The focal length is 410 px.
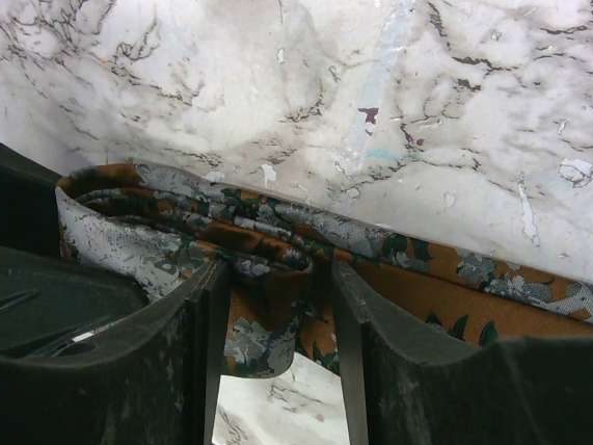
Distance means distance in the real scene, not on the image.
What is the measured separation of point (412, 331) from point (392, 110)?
0.252 ft

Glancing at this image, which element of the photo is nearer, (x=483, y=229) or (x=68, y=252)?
(x=483, y=229)

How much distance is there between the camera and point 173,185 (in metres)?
0.176

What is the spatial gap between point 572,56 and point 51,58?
0.218 m

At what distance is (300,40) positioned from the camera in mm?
138

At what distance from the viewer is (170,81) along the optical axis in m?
0.169

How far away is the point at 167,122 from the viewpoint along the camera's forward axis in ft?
0.579

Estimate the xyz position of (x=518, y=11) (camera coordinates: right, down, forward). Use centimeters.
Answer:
(6.0, -5.7, 10.8)

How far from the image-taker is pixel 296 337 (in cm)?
16.7

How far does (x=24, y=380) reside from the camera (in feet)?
0.140

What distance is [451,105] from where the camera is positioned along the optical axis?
12.3 cm

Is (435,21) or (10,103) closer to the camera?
(435,21)

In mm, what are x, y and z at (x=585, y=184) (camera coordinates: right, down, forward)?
(82, -11, 114)

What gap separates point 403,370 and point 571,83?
3.85 inches

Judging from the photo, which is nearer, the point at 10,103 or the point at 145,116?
the point at 145,116

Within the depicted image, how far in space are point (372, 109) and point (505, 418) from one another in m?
0.114

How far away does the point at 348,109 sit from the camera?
0.138 m

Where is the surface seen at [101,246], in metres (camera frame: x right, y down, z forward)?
(-0.072, 0.009, 0.149)

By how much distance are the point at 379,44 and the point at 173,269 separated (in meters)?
0.104

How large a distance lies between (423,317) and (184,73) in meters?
0.131

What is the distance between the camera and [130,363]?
0.208 feet

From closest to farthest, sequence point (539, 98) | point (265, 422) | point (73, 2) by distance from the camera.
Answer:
point (539, 98) < point (73, 2) < point (265, 422)

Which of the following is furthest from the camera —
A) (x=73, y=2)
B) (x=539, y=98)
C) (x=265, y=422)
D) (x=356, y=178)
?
(x=265, y=422)
